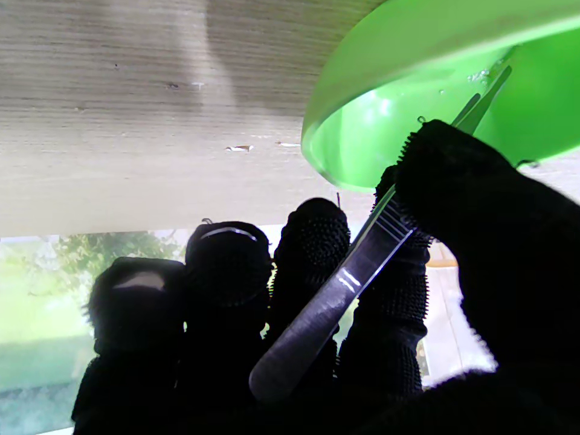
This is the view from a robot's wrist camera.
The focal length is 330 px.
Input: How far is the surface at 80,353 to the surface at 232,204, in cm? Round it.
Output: 26 centimetres
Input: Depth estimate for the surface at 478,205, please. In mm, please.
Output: 66 millimetres
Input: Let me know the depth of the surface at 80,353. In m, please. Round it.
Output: 0.37 metres
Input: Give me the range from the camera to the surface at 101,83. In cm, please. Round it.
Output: 12 centimetres
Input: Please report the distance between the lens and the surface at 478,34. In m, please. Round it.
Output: 0.06 metres
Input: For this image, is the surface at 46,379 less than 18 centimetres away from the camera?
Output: No
